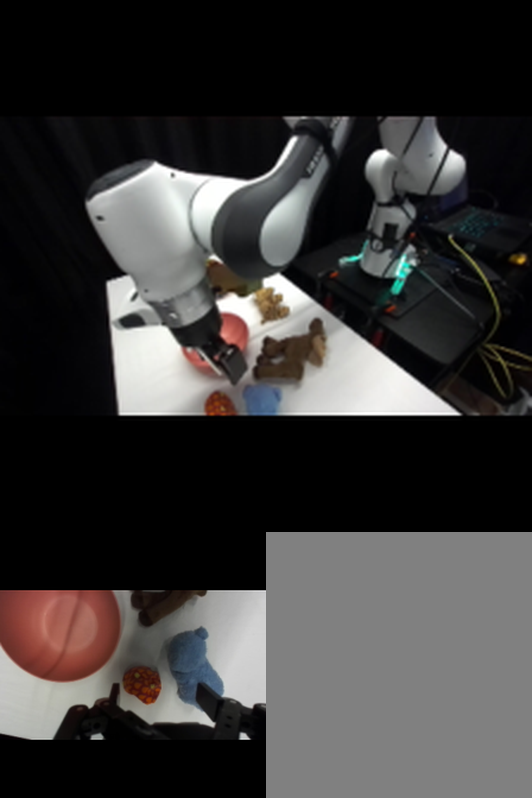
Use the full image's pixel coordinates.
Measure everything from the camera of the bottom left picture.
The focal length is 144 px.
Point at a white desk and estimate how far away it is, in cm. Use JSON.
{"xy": [250, 633], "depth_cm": 29.6}
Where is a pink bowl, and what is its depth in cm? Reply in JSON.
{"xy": [56, 633], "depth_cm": 26.0}
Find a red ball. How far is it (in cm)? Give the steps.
Position in the image: (141, 684)
Edge pixels: (125, 674), (159, 691)
Size in the image = sqrt((159 - 125)^2 + (691 - 674)^2) = 38 px
Physical size ≈ 7.0 cm
Depth = focal length * physical size / size in the image = 144 * 7.0 / 38 = 26.5 cm
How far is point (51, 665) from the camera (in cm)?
24.2
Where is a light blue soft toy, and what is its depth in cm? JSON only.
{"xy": [193, 668], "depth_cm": 22.9}
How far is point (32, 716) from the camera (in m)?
0.293
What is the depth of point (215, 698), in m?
0.117
